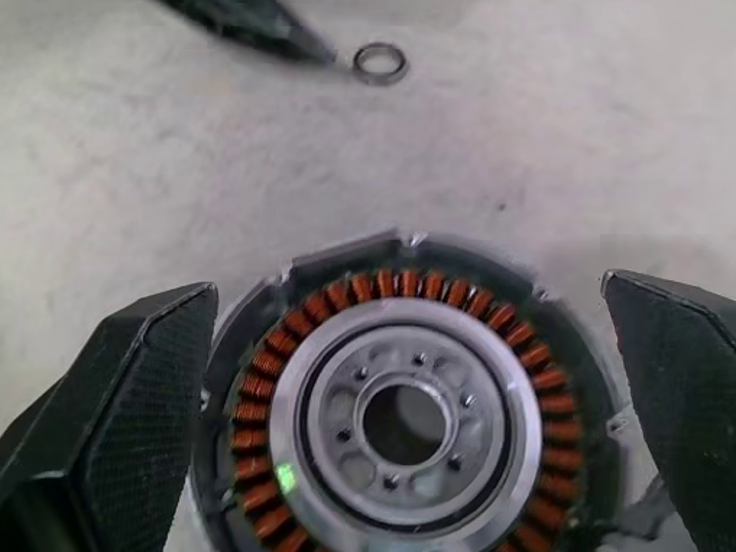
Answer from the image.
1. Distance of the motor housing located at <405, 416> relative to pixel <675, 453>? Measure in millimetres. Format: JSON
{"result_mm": 62}
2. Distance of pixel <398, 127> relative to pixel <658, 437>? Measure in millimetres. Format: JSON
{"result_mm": 140}
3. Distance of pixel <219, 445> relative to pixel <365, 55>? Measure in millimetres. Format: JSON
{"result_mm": 156}
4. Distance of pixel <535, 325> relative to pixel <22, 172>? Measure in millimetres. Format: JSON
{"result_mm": 165}
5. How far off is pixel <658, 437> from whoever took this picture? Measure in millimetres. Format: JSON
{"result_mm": 84}
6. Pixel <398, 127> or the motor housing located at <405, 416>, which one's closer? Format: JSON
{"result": "motor housing located at <405, 416>"}
